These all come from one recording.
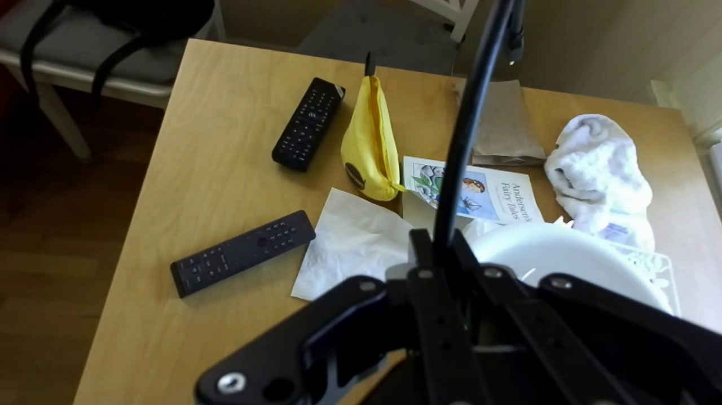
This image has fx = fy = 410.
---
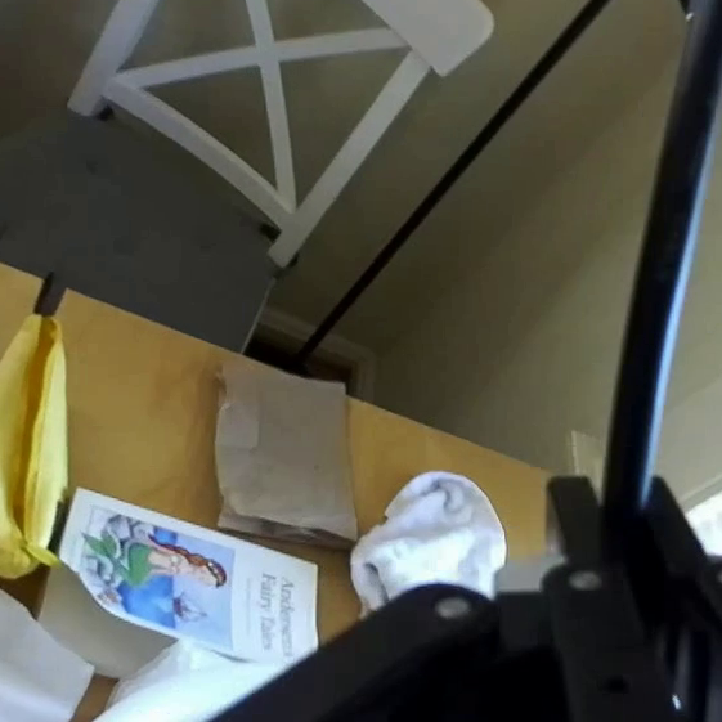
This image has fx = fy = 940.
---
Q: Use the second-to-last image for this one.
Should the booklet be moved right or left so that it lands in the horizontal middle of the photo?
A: left
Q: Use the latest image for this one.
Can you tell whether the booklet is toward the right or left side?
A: left
